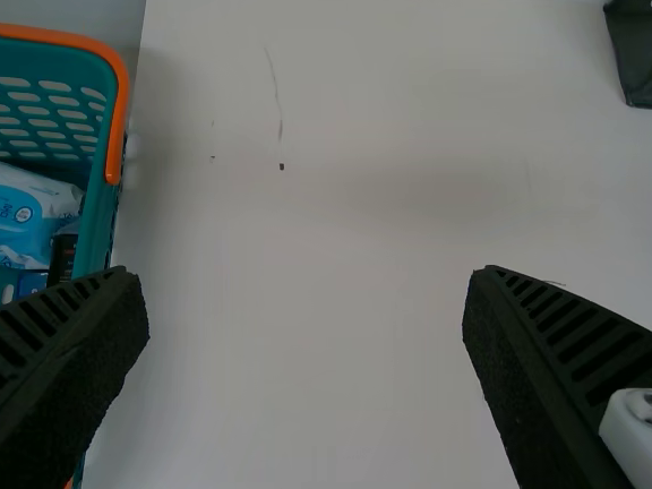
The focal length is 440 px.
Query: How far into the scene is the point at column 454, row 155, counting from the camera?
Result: Somewhere near 40.2 cm.
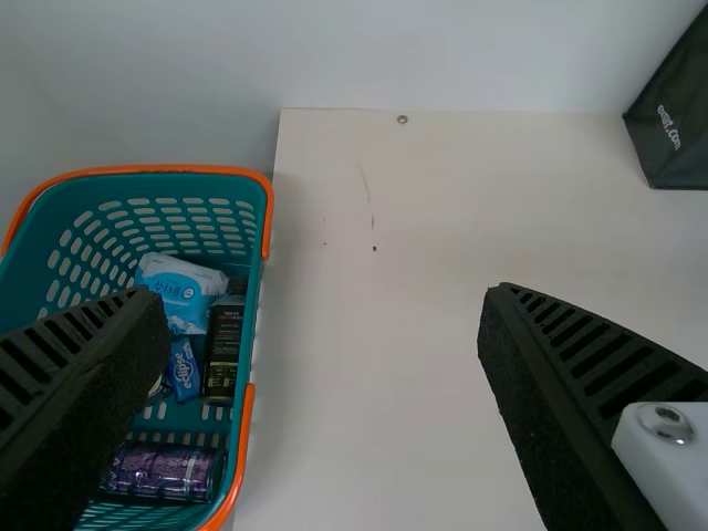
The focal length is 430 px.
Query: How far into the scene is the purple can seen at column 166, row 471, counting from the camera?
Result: Somewhere near 46.7 cm.
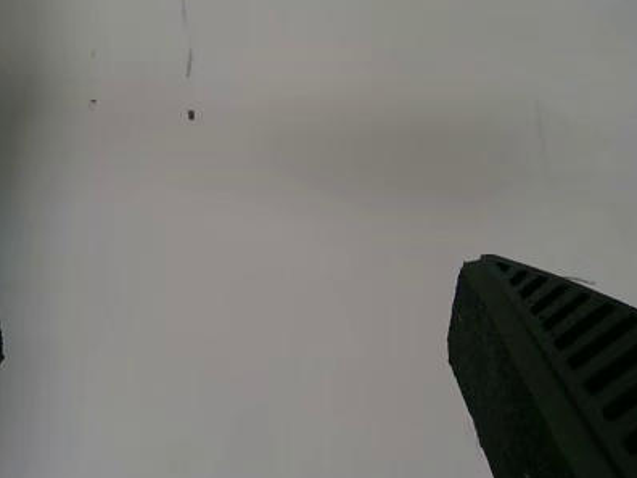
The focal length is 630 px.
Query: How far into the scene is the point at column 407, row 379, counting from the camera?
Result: Somewhere near 35.7 cm.
